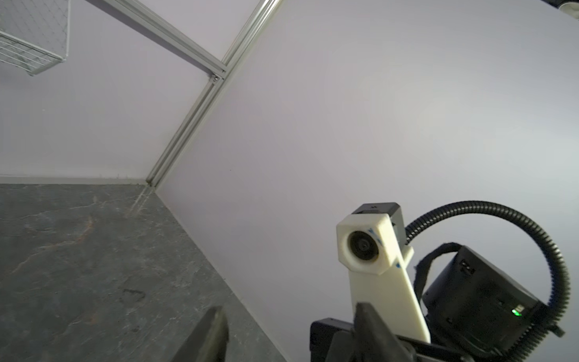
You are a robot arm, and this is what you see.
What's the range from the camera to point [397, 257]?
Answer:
6.6 in
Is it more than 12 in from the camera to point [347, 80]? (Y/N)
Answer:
Y
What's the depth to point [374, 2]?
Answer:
25.5 in
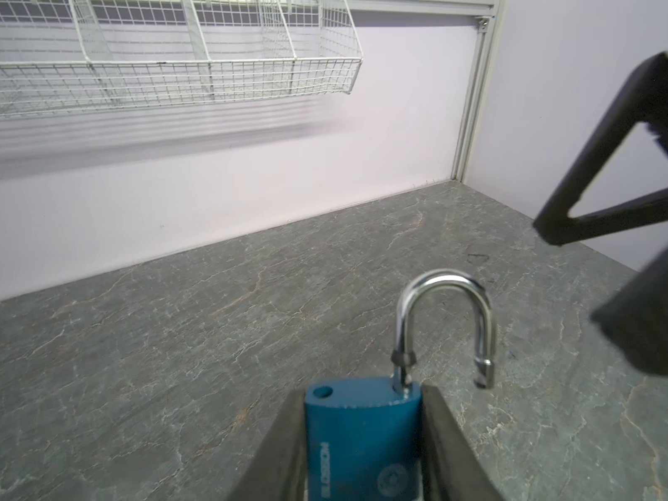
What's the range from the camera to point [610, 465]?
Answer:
10.2 in
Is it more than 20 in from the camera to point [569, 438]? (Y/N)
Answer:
N
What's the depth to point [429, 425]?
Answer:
2.9 in
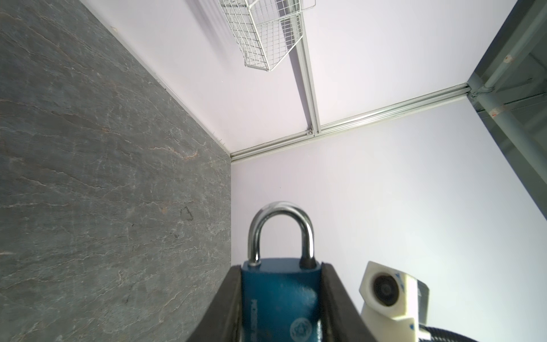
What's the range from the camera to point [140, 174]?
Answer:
15.5 in
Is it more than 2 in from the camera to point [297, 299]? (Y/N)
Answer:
Y
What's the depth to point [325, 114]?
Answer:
29.5 in
